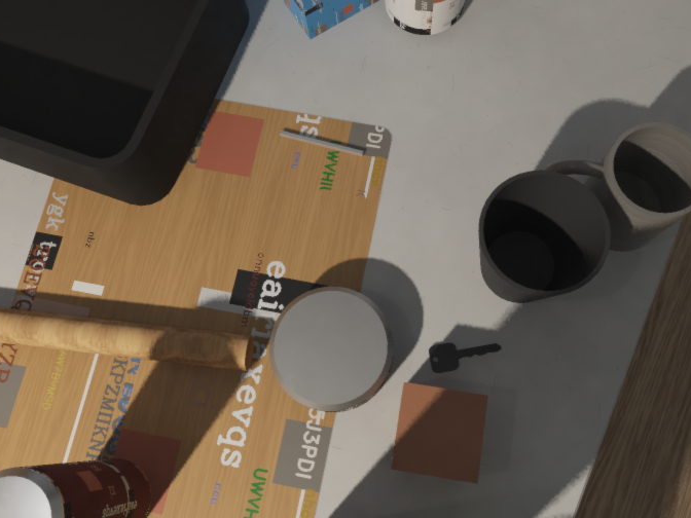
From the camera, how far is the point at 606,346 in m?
0.471

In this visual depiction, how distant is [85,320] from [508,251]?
30.9 cm

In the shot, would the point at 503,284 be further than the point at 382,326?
No

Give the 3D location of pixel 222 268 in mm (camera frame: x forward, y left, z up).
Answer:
(505, 92, -7)

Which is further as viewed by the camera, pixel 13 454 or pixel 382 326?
pixel 13 454

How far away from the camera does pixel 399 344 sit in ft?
1.581

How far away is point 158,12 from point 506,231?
13.37 inches

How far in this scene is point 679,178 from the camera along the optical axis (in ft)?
1.488

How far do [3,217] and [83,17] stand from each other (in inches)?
7.05

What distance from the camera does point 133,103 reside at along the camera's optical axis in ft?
1.780

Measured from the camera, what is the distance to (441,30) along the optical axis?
536 mm

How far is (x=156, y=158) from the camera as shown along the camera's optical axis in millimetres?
483

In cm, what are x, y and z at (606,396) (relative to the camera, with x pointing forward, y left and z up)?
(46.2, -18.5, -9.8)

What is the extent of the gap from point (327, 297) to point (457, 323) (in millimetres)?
99

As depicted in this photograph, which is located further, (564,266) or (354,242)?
(354,242)

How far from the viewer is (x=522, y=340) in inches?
18.74

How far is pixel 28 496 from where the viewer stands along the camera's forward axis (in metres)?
0.342
